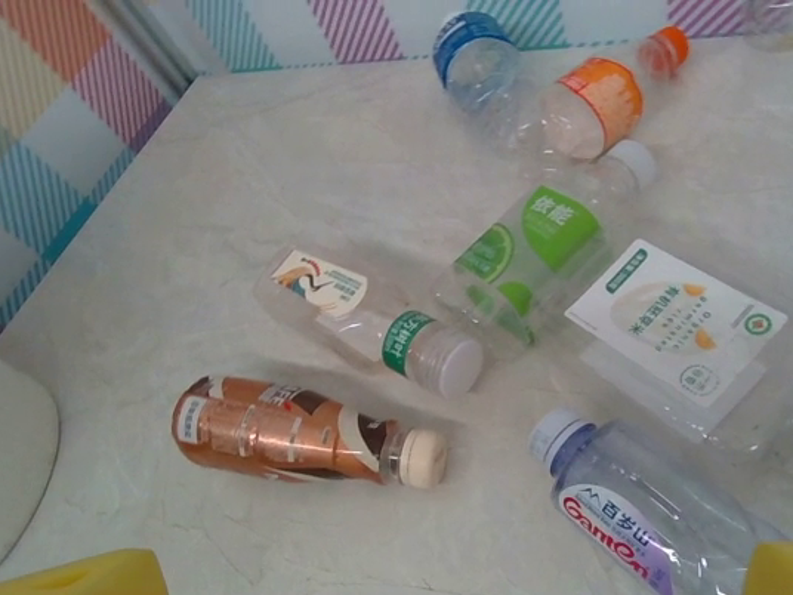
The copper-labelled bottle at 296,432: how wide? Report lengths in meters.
0.051 m
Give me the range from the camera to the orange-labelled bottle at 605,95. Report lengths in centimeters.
38.3 cm
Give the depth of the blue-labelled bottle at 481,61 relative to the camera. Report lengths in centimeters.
44.7 cm
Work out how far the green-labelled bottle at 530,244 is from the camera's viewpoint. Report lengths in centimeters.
33.3 cm
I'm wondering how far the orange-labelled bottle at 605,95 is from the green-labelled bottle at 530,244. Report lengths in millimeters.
133 mm
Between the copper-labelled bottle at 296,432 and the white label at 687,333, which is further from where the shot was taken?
the copper-labelled bottle
